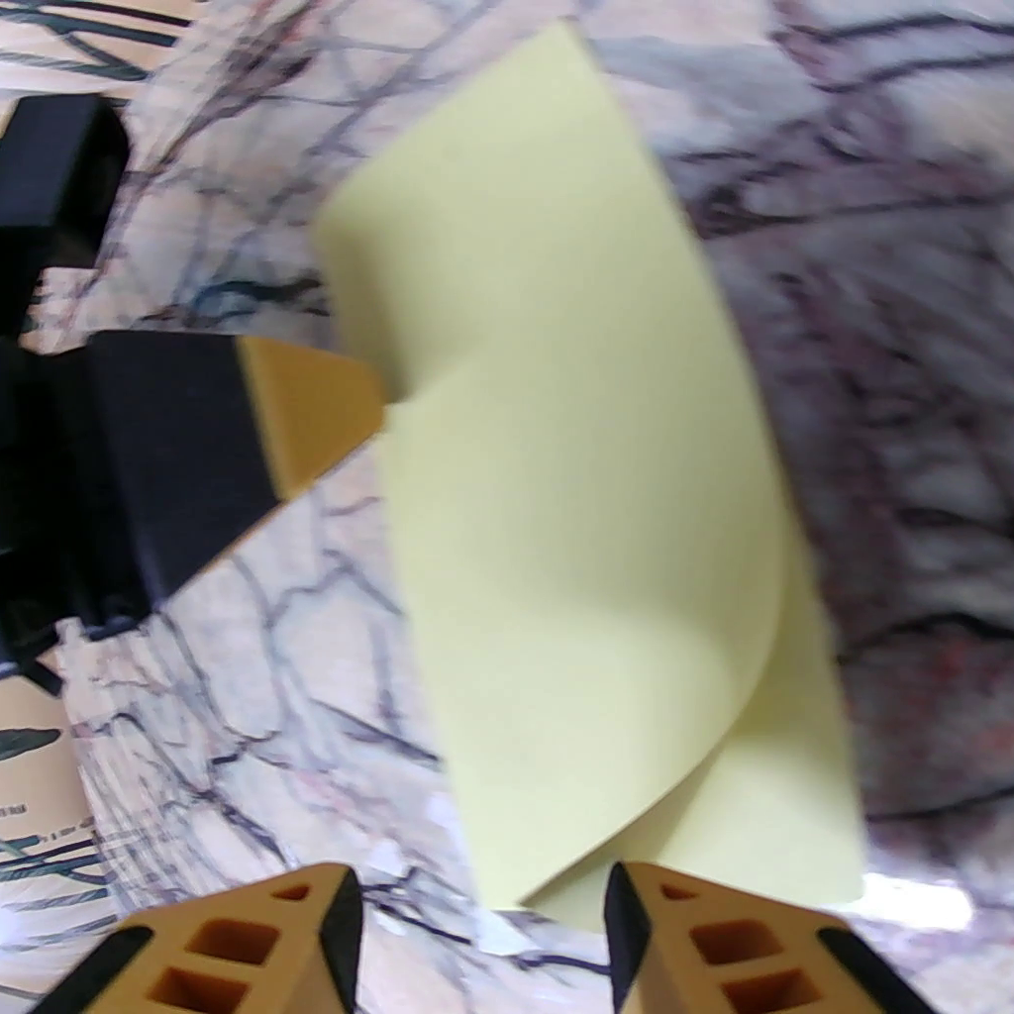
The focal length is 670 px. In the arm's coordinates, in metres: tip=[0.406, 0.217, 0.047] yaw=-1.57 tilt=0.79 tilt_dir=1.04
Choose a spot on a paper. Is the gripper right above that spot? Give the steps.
Paper: at (588, 515)
Going straight down, the gripper lands at: (654, 741)
Error right in the image ≈ -0.018 m
Error up in the image ≈ 0.044 m
Image right, in the arm's axes = (cos(yaw), sin(yaw)) = (cos(-1.57), sin(-1.57)) = (0.001, -1.000)
Image up, in the arm's axes = (-sin(yaw), cos(yaw)) = (1.000, 0.001)
Move = error right * image right + error up * image up = -0.018 * (0.001, -1.000) + 0.044 * (1.000, 0.001) = (0.044, 0.018) m
New position = tip + move = (0.406, 0.217) + (0.044, 0.018) = (0.450, 0.235) m
Distance to move = sqrt(0.044^2 + 0.018^2) = 0.048 m
Lined up (within 0.02 m)? 0.048 >= 0.02, so no
